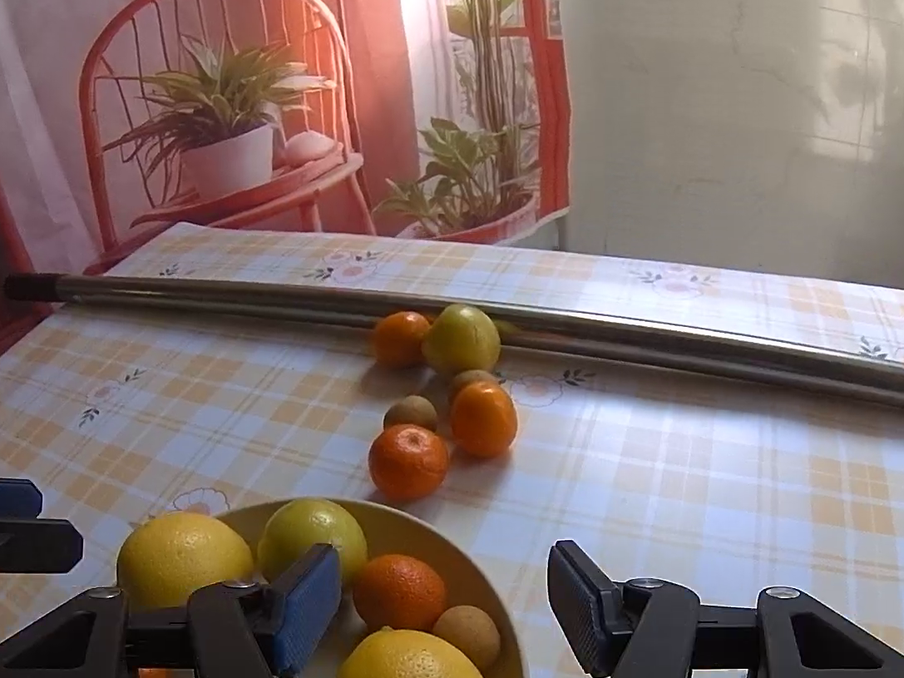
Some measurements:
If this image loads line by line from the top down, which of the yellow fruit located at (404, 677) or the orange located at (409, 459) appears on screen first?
the orange
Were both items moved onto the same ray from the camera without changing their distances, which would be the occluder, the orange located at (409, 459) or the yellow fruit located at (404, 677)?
the yellow fruit
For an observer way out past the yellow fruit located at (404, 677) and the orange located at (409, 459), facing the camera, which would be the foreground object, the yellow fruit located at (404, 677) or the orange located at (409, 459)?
the orange
